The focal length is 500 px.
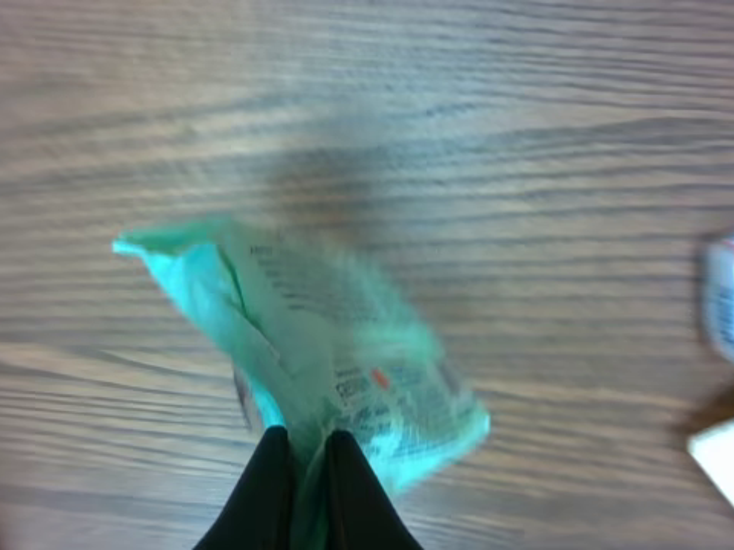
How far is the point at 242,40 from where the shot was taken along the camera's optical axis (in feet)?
0.656

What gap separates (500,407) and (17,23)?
0.876 ft

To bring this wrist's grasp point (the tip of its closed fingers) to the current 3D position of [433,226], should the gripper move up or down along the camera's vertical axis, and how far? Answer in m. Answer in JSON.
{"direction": "up", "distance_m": 0.055}

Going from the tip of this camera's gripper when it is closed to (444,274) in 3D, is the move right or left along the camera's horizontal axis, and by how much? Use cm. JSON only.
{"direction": "right", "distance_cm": 4.2}

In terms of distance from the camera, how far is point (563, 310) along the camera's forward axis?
228 millimetres

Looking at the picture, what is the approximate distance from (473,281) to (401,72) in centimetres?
9.4

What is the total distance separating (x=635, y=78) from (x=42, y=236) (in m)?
0.262

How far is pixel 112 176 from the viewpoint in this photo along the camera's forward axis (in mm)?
204

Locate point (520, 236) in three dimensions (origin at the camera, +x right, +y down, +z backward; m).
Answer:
(0.066, -0.017, -0.221)

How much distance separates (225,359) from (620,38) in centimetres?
21.6

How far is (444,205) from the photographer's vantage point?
217mm

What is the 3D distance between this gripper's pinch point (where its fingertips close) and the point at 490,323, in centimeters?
14.6

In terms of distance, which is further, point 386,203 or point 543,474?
point 543,474

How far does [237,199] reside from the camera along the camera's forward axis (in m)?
0.210

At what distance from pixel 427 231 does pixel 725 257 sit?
12.3 centimetres

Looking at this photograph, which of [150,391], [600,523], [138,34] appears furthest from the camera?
[600,523]

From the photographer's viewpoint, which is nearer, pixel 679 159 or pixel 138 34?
pixel 138 34

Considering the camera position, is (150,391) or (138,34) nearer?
(138,34)

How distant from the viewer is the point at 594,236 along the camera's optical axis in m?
0.223

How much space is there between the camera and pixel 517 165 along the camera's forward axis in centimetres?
21.6

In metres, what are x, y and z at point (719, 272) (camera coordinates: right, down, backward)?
(0.149, -0.001, -0.222)

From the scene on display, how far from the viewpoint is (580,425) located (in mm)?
237

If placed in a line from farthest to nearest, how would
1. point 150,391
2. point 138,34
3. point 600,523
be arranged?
point 600,523 → point 150,391 → point 138,34

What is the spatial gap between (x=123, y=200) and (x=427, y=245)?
0.134m

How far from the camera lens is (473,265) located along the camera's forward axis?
0.222 meters

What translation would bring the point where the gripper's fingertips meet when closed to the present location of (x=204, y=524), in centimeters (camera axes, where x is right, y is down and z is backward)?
(-7.0, 8.6, -13.8)

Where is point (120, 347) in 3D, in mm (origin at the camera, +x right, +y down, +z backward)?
(-112, 33, -216)
